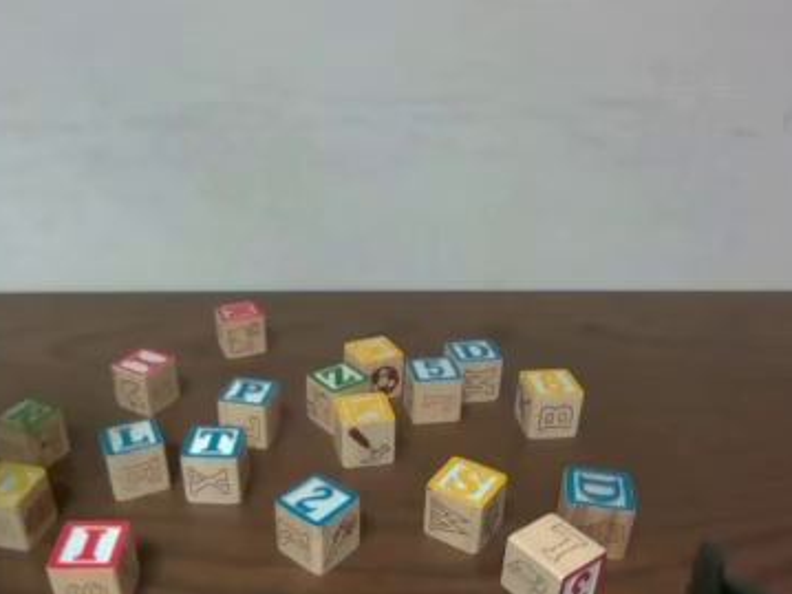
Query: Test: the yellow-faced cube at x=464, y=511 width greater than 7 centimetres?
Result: no
